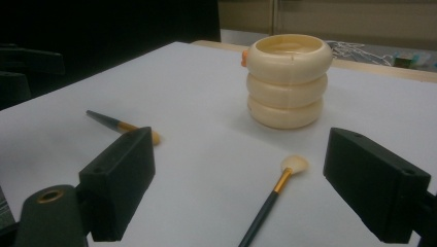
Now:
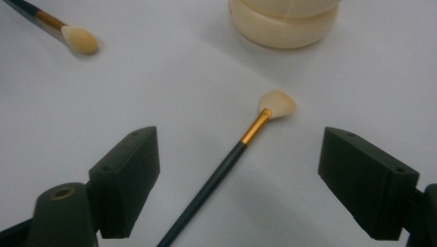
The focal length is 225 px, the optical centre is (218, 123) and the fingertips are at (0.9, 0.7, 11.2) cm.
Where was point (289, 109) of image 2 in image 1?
[304, 166]
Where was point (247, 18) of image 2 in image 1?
[262, 111]
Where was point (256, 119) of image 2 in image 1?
[281, 176]
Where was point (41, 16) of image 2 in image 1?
[122, 125]
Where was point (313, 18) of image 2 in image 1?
[307, 106]
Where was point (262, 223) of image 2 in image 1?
out of view
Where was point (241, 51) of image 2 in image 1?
[261, 134]
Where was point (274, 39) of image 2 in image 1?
[284, 122]
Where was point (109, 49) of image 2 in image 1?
[168, 141]
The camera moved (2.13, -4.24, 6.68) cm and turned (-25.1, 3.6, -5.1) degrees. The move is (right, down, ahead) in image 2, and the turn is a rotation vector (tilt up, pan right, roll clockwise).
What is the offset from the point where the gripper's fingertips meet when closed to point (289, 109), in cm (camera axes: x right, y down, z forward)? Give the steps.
Match in image 1: (304, 166)
Lens distortion: small
Without the rotation = (304, 166) rotated by (25.1, -3.6, 5.1) degrees = (289, 73)
Parallax in y = 73 - 109 = -36 px
Pixels from centre = 73 - 123 = -50 px
Depth = (focal length × move down - pixels from centre × move ahead) / parallax = (225 × (-4.24) - (-50) × 6.68) / (-36) = (-954 - (-334)) / (-36) = -620 / (-36) = 17.2 cm
Right of the camera = (x - centre x) × depth / focal length = (289 - 218) × 17.2 / 225 = 5.4 cm
Down from the camera = (y - centre y) × depth / focal length = (109 - 123) × 17.2 / 225 = -1.1 cm
From the fingertips = (right, down, depth) - fingertips = (5.4, -1.1, 17.2) - (0.9, 0.7, 11.2) = (4.5, -1.8, 6.0) cm
Would closing now pinch that exact spot? no
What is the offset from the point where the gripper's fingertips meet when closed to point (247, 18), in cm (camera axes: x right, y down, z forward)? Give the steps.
Match in image 1: (262, 111)
Lens distortion: small
Without the rotation = (262, 111) rotated by (25.1, -3.6, 5.1) degrees = (258, 8)
Parallax in x = 258 - 247 = 11 px
Pixels from centre = 258 - 218 = 40 px
Depth = (focal length × move right - pixels from centre × move ahead) / parallax = (225 × 2.13 - 40 × 6.68) / 11 = (479.25 - 267.2) / 11 = 212.05 / 11 = 19.3 cm
Right of the camera = (x - centre x) × depth / focal length = (247 - 218) × 19.3 / 225 = 2.5 cm
Down from the camera = (y - centre y) × depth / focal length = (18 - 123) × 19.3 / 225 = -9.0 cm
From the fingertips = (right, down, depth) - fingertips = (2.5, -9.0, 19.3) - (0.9, 0.7, 11.2) = (1.6, -9.7, 8.1) cm
Would closing now pinch that exact spot? no
